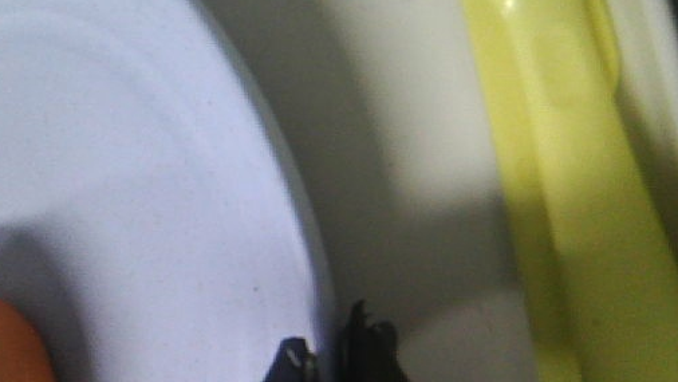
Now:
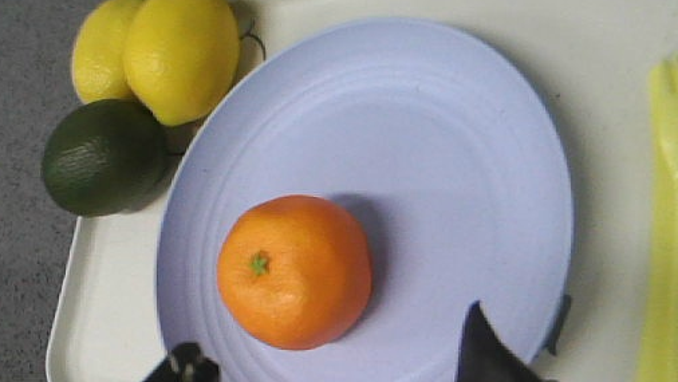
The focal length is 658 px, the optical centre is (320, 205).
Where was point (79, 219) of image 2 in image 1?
out of view
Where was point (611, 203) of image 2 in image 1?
[410, 100]
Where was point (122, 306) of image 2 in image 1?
out of view
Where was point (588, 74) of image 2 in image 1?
out of view
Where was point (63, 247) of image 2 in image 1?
out of view
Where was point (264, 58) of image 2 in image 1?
out of view
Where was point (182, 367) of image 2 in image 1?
on the gripper
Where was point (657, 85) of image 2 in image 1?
out of view
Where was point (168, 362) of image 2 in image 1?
on the gripper
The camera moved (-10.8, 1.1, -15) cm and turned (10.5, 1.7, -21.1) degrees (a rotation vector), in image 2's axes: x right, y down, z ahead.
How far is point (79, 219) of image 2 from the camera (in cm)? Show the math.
Same point in image 1: out of view, so can't triangulate
Depth ≈ 43.9 cm
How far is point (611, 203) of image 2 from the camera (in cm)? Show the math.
Same point in image 1: (410, 100)
Lens distortion: small
Corrected for the turn = (410, 100) rotated by (-10.5, -1.7, 21.1) degrees = (399, 254)
Disparity in x = 399 - 611 = -212 px
Pixels from centre = 399 - 320 = 79 px
Depth = (focal length * move right - pixels from centre * move ahead) / disparity = (658 * (-10.8) - 79 * (-15)) / (-212) = (-7106.4 - (-1185)) / (-212) = -5921.4 / (-212) = 27.9 cm
